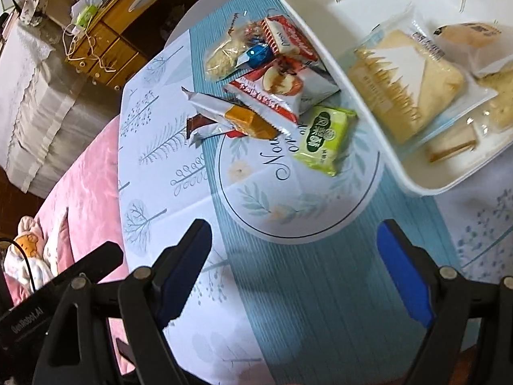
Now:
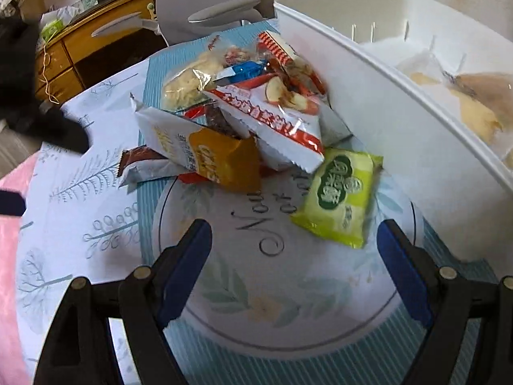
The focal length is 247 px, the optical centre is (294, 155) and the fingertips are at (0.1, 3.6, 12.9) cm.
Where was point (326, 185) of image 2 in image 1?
[312, 135]
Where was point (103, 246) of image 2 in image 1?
[185, 185]
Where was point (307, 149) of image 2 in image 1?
[288, 120]
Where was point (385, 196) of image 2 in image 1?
[358, 139]
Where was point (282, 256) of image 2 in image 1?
[288, 180]
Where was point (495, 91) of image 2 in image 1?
[465, 50]
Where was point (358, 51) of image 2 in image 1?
[321, 47]
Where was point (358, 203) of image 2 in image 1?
[331, 147]
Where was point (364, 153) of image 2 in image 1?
[340, 110]
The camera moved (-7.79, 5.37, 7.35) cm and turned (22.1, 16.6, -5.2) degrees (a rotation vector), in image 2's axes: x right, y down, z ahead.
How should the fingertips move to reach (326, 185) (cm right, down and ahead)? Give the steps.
Same point in image 1: (312, 135)
Lens distortion: small
Without the rotation = (312, 135) rotated by (-22.1, -16.6, 5.2) degrees = (235, 232)
Parallax in x = 235 - 326 = -91 px
Pixels from centre = 235 - 294 = -59 px
Depth = (focal length * move right - pixels from centre * move ahead) / parallax = (247 * (-7.79) - (-59) * 7.35) / (-91) = (-1924.13 - (-433.65)) / (-91) = -1490.48 / (-91) = 16.4 cm
Right of the camera = (x - centre x) * depth / focal length = (326 - 294) * 16.4 / 247 = 2.1 cm
Down from the camera = (y - centre y) * depth / focal length = (185 - 155) * 16.4 / 247 = 2.0 cm
From the fingertips = (right, down, depth) - fingertips = (2.1, 2.0, 16.4) - (0.1, 3.6, 12.9) = (2.0, -1.6, 3.5) cm
Between the fingers? no
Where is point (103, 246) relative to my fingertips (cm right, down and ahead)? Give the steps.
Same point in image 1: (185, 185)
Lens distortion: too large to triangulate
Depth by eye ≈ 15.1 cm
Right of the camera ≈ -16.1 cm
Down from the camera ≈ 7.6 cm
From the fingertips = (right, down, depth) - fingertips = (-16.1, 7.6, 15.1) - (0.1, 3.6, 12.9) = (-16.2, 4.0, 2.2) cm
Between the fingers? no
